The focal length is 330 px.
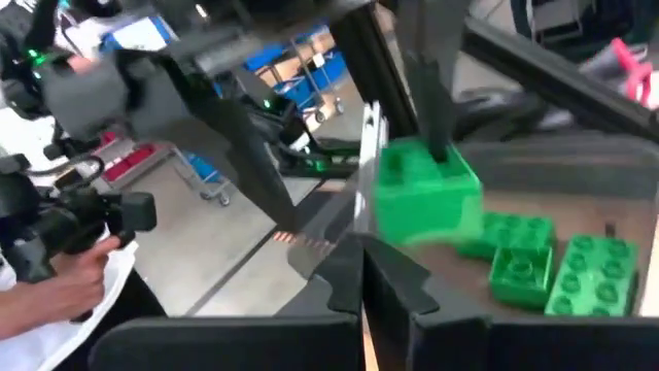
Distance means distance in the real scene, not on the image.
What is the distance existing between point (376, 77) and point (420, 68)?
0.208 metres

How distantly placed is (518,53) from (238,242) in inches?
80.03

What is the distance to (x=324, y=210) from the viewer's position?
0.284 meters

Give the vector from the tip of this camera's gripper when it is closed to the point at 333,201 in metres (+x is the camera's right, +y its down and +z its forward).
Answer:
(-0.009, -0.007, 0.183)

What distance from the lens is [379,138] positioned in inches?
13.21

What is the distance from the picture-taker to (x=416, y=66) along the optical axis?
12.4 centimetres

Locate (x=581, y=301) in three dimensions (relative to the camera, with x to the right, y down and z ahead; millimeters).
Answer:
(139, 63, 184)

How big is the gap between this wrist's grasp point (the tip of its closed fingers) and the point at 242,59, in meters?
0.083

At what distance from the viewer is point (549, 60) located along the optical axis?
222mm

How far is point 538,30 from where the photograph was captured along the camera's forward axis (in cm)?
193.5

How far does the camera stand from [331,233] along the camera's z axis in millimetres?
276

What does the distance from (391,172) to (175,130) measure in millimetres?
85

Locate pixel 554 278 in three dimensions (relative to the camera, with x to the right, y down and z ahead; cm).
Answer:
(14.6, 5.9, 21.7)

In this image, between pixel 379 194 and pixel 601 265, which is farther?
pixel 601 265

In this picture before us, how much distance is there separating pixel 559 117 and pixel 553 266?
179 millimetres

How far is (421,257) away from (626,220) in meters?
0.143

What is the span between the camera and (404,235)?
0.109m

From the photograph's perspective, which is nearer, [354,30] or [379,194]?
[379,194]

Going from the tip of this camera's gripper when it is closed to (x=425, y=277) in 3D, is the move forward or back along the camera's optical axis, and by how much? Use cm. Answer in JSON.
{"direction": "back", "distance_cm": 3.5}

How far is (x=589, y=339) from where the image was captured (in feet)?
0.117

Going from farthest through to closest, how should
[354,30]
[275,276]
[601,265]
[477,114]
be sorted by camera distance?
[275,276]
[477,114]
[354,30]
[601,265]

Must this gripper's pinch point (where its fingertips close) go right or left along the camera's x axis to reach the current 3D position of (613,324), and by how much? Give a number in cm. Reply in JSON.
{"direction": "right", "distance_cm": 2.0}

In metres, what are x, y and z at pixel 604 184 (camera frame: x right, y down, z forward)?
(0.212, -0.003, 0.257)

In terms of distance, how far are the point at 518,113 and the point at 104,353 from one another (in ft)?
1.273

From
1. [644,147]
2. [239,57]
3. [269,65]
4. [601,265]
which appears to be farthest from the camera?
[269,65]

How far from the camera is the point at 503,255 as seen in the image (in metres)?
0.227

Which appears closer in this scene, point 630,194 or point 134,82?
point 134,82
